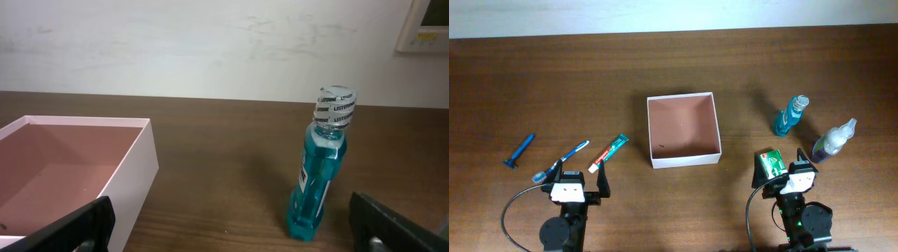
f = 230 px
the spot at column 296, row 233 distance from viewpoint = 26.1 centimetres
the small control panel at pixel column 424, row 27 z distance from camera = 49.0 centimetres
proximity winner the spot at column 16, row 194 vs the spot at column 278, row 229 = the spot at column 278, row 229
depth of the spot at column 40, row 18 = 57.1 centimetres
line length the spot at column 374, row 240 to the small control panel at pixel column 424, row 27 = 62.1 centimetres
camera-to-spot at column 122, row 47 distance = 58.8 centimetres
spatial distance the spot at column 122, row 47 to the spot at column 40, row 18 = 21.2 centimetres
